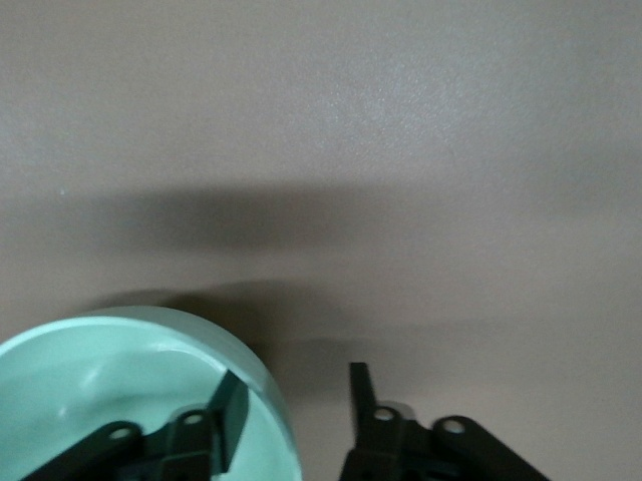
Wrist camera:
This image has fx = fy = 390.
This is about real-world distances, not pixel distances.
distance between the point at (302, 411) and the point at (362, 85)	15.4 centimeters
the point at (615, 95) or the point at (302, 411) farther away	The point at (302, 411)
nearer of the point at (362, 85) and the point at (502, 398)	The point at (362, 85)
the point at (549, 258) z-depth	17.2 centimeters
sensor-to-point at (406, 151) distance	16.4 centimeters
depth at the point at (305, 163)	16.6 centimeters
